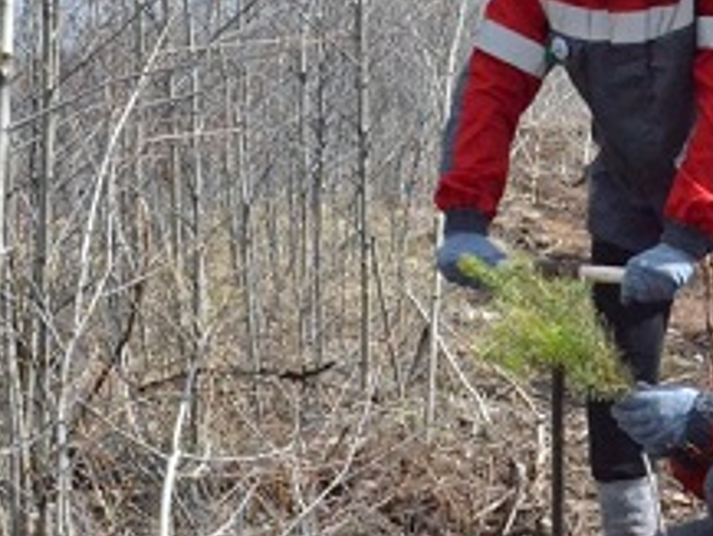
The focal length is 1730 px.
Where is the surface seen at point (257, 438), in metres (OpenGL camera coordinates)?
(-0.23, -0.40, -4.07)

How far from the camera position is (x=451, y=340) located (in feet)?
18.4

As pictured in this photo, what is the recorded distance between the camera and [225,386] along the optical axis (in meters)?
4.38

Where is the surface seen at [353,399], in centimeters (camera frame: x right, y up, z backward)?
(-1, -35, -466)

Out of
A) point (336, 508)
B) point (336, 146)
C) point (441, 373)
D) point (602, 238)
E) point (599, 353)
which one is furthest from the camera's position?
point (336, 146)

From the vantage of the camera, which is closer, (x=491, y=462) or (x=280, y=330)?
(x=491, y=462)

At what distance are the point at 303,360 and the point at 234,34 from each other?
1.70 metres

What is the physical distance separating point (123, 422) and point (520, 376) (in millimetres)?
1172

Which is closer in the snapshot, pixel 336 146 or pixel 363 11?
pixel 363 11

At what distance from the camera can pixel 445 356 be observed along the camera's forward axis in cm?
488

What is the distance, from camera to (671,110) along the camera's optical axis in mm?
2975

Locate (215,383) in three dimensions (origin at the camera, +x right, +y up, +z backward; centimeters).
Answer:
(-34, -28, -422)

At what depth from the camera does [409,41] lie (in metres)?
7.41

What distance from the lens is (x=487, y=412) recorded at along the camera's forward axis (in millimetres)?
4426

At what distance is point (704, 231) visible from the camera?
2.83 m

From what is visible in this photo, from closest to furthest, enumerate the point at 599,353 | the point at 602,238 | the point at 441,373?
the point at 599,353 < the point at 602,238 < the point at 441,373

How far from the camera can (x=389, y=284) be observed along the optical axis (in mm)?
6958

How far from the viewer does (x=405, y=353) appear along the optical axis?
5.32 meters

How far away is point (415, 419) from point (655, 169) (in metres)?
1.59

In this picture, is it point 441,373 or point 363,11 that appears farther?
point 441,373

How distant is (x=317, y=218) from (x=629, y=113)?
5.92ft

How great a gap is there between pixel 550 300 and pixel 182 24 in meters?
1.75

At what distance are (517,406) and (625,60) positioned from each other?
1.86 m
